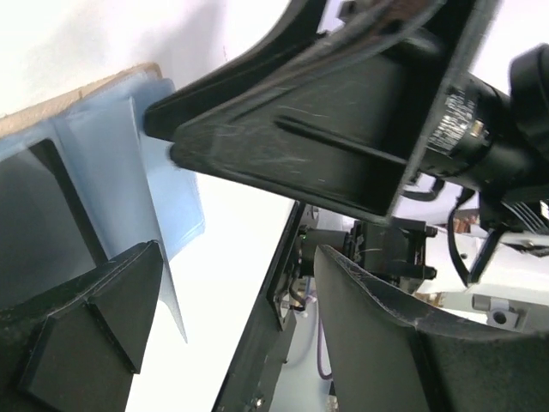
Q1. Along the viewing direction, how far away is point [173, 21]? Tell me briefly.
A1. Looks like 21.4 cm.

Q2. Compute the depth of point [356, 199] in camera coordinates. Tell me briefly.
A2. About 14.4 cm from the camera.

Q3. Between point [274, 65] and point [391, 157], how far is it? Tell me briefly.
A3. It comes to 8.1 cm.

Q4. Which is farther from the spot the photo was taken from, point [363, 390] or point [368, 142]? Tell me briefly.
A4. Farther: point [368, 142]

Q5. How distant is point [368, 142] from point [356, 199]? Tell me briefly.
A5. They're about 2.2 cm apart.

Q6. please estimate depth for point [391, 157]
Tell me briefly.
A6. Depth: 13.8 cm.

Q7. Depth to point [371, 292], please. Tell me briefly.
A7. Depth: 9.3 cm.

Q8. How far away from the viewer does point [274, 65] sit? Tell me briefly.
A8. I'd say 18.4 cm.

